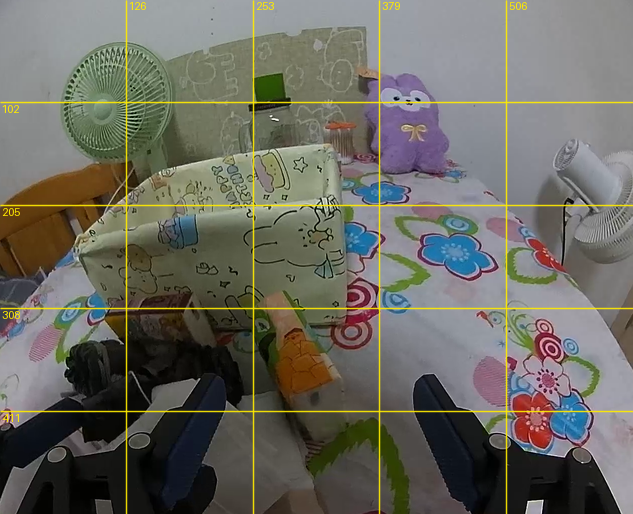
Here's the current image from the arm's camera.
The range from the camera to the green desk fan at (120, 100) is 14.1in.
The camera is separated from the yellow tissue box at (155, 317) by 7.0in.
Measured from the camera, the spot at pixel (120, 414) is 4.8in away.
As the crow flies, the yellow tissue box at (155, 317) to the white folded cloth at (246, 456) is 4.4in.
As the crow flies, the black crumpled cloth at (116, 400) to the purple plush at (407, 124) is 20.6in.
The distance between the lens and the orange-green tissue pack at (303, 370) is 5.1in.
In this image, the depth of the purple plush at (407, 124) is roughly 18.6in.
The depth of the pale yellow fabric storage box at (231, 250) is 7.1in.
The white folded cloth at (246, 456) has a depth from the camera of 4.3in.
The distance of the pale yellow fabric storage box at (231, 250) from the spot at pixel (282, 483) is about 5.1in.
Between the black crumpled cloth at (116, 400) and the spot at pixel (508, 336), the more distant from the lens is the spot at pixel (508, 336).
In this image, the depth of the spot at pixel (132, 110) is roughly 14.8in.
